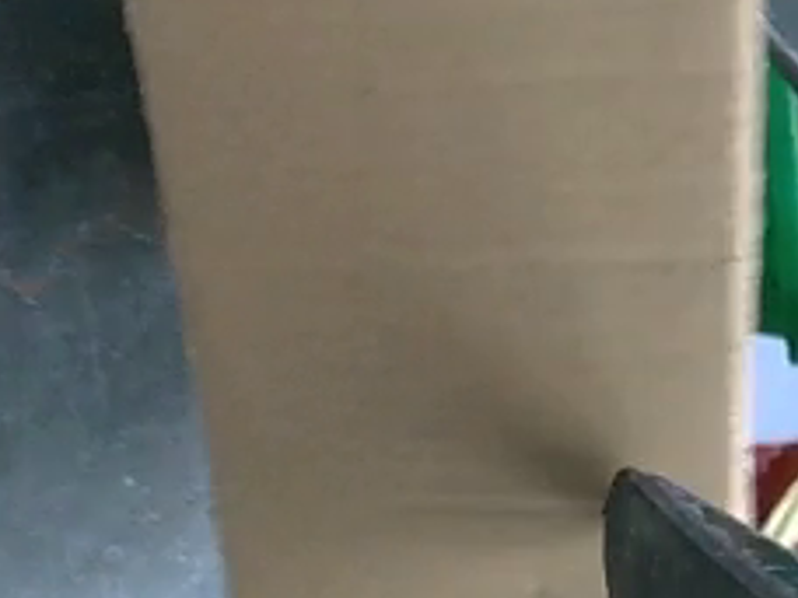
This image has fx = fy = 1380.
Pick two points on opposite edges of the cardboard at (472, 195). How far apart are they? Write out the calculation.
Physical size ≈ 6.2 cm
Endpoints: (166, 195), (754, 195)
Size in the image = 754 - 166 = 588 px
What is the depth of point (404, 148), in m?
0.147
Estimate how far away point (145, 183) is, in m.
0.274
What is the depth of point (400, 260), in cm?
15.2
